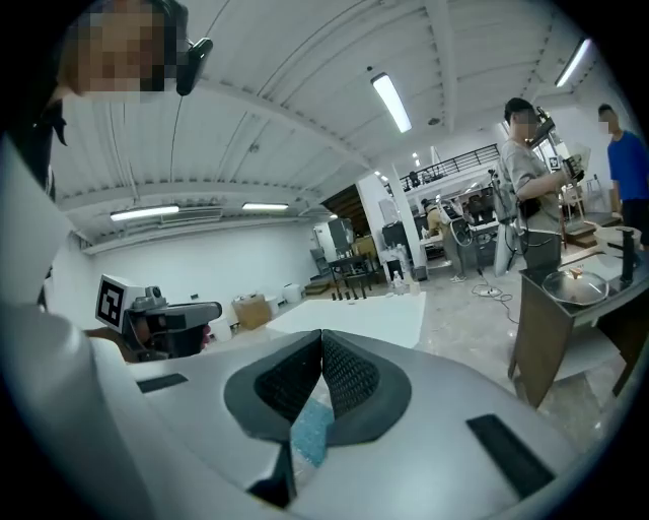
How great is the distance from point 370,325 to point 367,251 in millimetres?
2890

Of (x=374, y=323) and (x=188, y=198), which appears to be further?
(x=188, y=198)

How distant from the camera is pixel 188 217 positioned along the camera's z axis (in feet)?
7.477

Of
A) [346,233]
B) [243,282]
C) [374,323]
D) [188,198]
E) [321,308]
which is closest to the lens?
[374,323]

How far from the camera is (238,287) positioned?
3540mm

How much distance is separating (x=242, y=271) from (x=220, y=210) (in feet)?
5.376

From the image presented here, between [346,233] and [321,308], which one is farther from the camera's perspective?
[346,233]

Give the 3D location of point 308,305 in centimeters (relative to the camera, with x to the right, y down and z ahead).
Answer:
(-22.4, 63.0, 190.4)

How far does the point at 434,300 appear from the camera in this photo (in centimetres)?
194.3

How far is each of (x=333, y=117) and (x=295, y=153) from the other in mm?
871

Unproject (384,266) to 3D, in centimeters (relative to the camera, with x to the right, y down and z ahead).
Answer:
(120.6, 21.3, 301.5)

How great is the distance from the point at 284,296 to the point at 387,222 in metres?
3.809

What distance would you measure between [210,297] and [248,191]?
99.59 inches

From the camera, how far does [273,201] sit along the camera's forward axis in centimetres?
368.7

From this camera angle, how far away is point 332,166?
9.687ft

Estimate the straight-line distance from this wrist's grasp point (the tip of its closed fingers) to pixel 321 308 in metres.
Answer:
1.633

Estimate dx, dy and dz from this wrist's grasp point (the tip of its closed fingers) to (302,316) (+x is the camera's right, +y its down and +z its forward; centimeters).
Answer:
(-24.7, 59.7, 146.8)

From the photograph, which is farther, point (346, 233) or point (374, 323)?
point (346, 233)

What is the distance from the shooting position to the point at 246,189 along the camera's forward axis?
2579mm

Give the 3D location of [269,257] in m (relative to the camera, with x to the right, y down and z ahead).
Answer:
(-1.690, 0.035, 4.363)

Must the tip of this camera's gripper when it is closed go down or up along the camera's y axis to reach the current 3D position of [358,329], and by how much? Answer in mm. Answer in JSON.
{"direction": "down", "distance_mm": 468}

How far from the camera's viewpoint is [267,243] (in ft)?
14.405

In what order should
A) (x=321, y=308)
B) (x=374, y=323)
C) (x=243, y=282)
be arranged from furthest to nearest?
(x=243, y=282), (x=321, y=308), (x=374, y=323)

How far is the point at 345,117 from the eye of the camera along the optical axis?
5.552 feet

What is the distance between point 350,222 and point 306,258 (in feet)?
6.565

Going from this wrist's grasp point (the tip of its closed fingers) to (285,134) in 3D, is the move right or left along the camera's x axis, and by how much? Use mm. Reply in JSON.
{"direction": "left", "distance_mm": 559}

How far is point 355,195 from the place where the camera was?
13.877 ft
